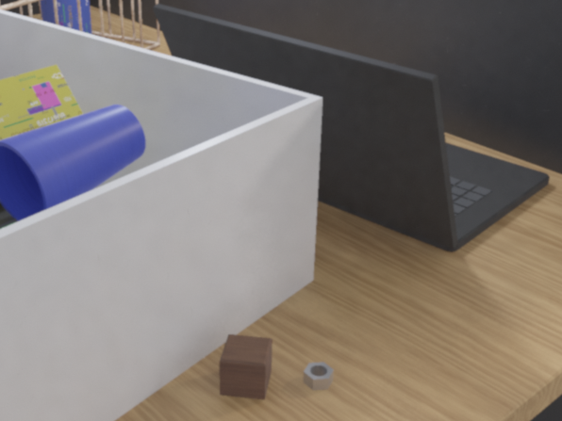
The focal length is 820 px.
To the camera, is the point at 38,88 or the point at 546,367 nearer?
the point at 546,367

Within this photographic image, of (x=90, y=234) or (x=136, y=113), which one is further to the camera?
(x=136, y=113)

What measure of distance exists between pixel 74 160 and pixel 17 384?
0.18 m

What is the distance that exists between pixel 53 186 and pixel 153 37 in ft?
2.92

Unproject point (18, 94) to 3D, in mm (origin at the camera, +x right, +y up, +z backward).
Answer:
(-210, 93, -661)

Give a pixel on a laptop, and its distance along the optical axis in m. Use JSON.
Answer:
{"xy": [369, 132], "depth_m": 0.727}

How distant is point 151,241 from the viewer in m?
0.53

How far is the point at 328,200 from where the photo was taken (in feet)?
2.79

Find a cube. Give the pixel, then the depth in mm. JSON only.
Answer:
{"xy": [245, 366], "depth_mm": 567}

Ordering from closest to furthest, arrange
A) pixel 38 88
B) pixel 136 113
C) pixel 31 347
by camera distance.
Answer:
pixel 31 347, pixel 38 88, pixel 136 113

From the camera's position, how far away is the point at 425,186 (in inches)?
28.68

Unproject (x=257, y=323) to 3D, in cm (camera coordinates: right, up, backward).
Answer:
(-1.9, -9.2, -66.4)

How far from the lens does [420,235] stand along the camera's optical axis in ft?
2.59

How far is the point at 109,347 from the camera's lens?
53.1 centimetres

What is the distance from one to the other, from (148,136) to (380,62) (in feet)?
0.80

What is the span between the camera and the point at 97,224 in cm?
48.9

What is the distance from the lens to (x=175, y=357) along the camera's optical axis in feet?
1.95

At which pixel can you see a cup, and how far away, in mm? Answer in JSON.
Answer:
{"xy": [62, 159], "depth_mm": 581}

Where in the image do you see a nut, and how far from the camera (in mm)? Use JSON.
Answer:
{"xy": [318, 376], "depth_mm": 589}

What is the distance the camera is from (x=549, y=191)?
0.90 m

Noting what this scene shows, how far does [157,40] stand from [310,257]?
0.80m
